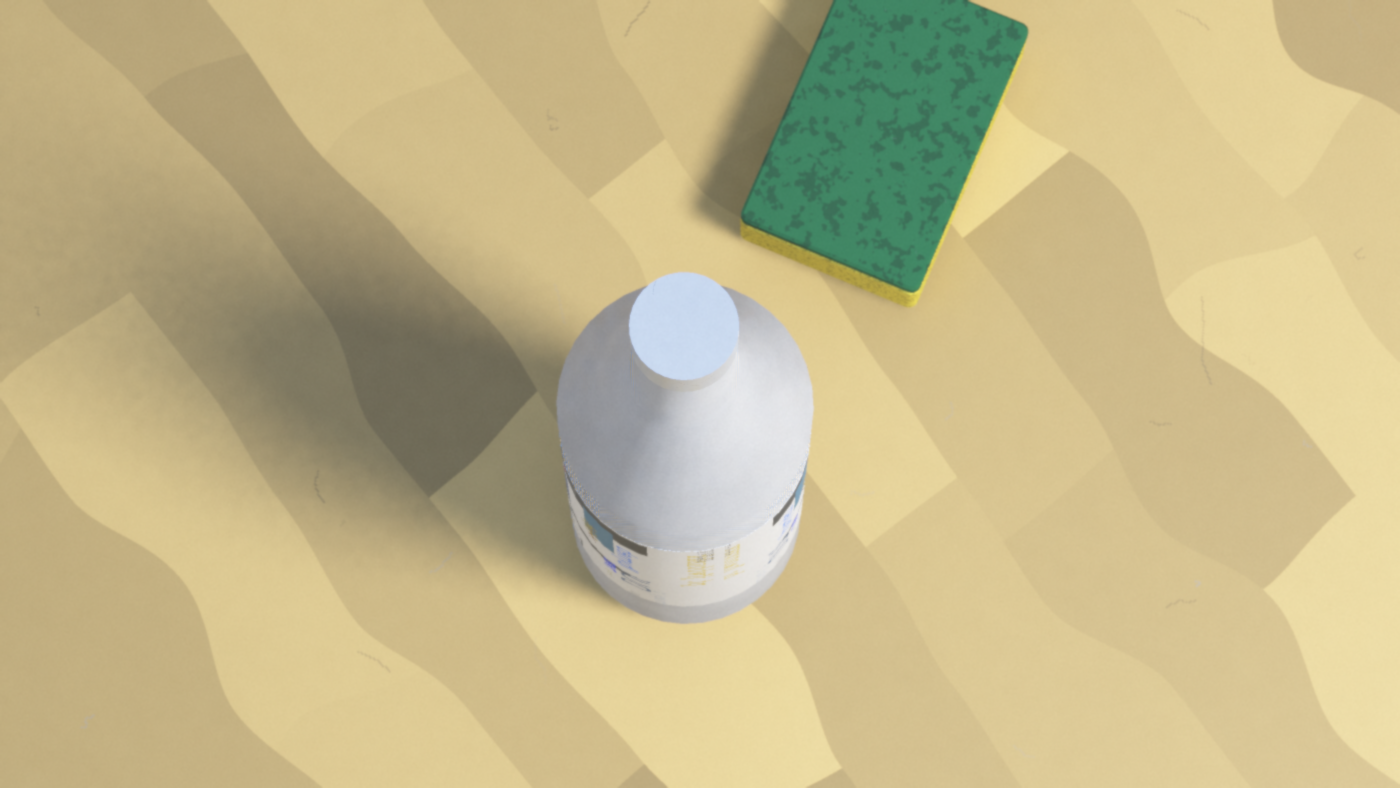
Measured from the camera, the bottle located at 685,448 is 1.40 meters away.
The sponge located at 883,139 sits 1.62 meters from the camera.
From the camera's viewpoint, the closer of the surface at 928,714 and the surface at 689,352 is the surface at 689,352.
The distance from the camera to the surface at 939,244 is 1.63 meters.
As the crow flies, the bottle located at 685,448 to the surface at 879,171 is 0.24 meters.
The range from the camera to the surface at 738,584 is 1.57 meters.
